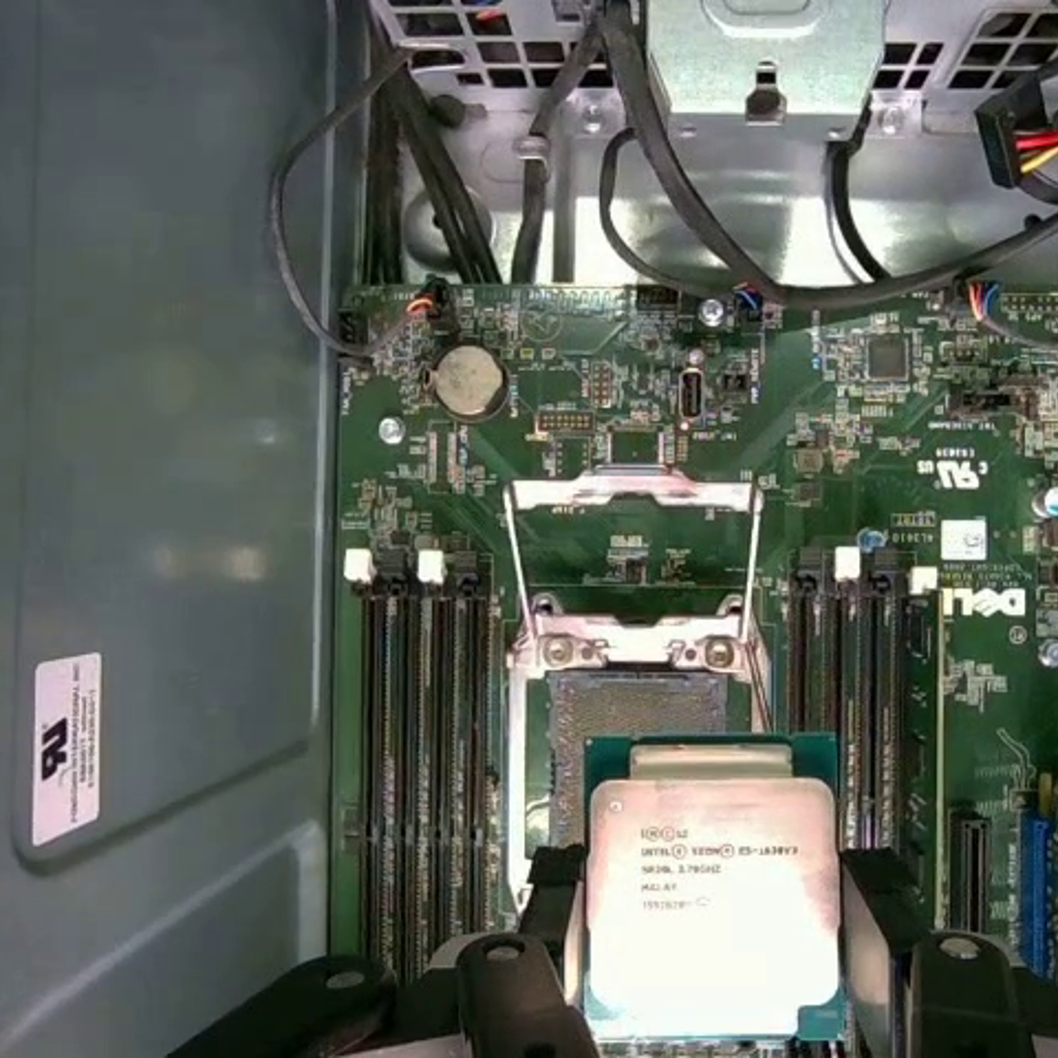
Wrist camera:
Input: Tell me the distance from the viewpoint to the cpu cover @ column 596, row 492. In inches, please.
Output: approximately 10.1 in
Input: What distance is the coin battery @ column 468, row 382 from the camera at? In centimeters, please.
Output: approximately 25.4 cm
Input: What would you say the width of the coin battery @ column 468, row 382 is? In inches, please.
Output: approximately 0.9 in
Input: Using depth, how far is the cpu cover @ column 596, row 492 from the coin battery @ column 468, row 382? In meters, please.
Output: approximately 0.049 m
